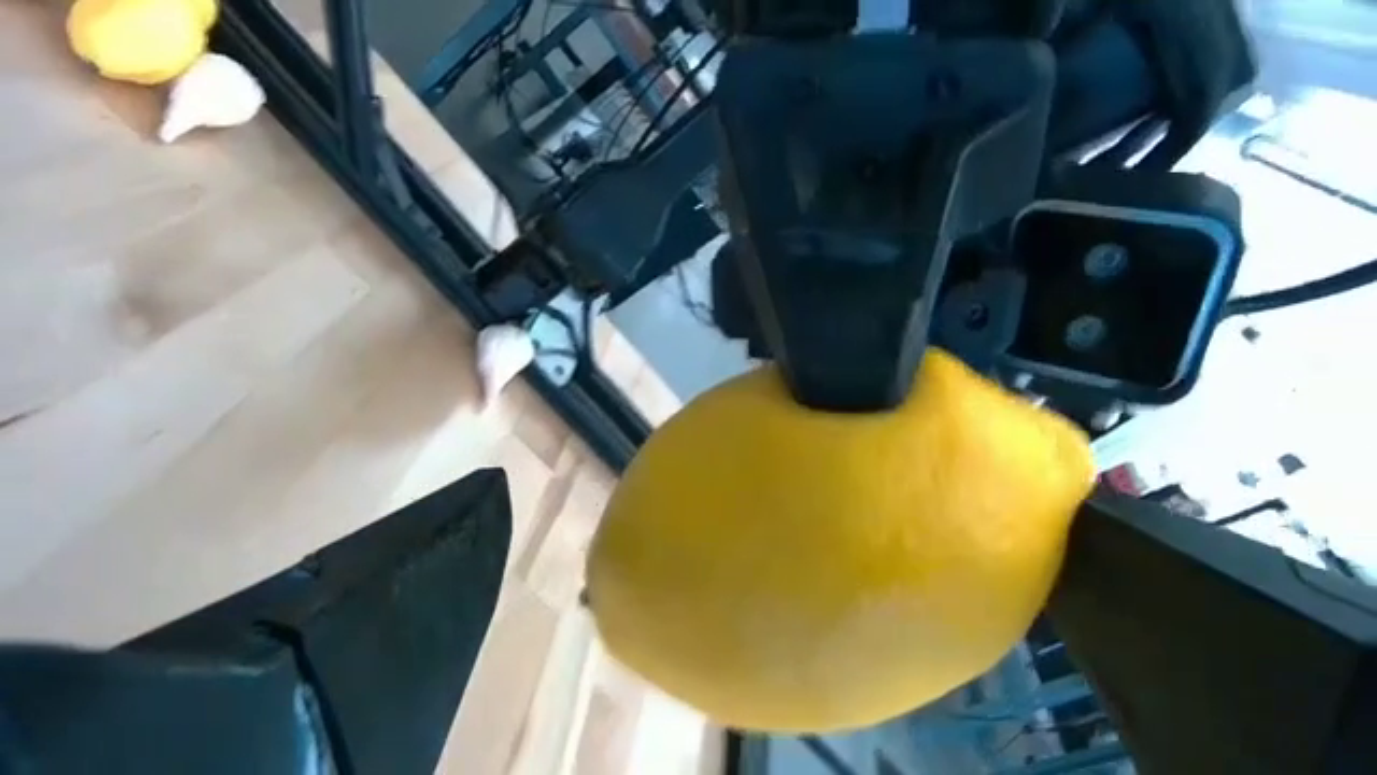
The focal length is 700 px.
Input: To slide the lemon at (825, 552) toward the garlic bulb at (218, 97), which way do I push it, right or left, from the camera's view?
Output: left
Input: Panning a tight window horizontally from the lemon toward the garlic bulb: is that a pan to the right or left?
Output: left
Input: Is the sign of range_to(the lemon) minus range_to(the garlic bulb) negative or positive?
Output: negative
